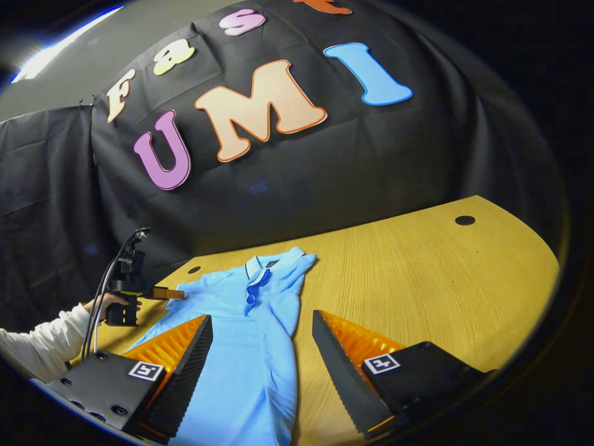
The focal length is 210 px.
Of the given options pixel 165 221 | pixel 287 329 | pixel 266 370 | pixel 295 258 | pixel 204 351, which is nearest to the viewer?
pixel 204 351

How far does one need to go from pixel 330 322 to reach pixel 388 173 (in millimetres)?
564

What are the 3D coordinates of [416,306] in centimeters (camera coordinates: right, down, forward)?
(17.8, 13.0, 23.2)

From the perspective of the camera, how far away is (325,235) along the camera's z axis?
24.87 inches

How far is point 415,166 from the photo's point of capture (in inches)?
21.19

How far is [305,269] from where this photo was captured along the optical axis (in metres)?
0.433

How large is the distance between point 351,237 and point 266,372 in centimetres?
43.1

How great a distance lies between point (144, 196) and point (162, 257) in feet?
1.179

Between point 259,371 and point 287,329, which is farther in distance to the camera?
point 287,329

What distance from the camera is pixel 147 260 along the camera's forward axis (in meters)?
0.861

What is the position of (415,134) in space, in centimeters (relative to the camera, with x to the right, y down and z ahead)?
(38.4, -30.4, 49.8)

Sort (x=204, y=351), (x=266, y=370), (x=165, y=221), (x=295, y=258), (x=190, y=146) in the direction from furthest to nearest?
(x=165, y=221), (x=190, y=146), (x=295, y=258), (x=266, y=370), (x=204, y=351)

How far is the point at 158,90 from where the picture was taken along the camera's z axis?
49.8 cm

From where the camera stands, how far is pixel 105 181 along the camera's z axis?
2.268 ft

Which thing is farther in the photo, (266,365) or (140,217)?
(140,217)

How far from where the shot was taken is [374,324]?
9.20 inches

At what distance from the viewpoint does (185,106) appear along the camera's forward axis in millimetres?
530

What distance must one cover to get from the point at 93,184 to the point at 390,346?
4.307ft

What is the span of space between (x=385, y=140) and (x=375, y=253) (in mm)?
374

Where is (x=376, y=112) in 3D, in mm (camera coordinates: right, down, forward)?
(256, -365, 493)

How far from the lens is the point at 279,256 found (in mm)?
567

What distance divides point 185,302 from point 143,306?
19.2cm

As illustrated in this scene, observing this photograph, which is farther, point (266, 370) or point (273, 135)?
point (273, 135)
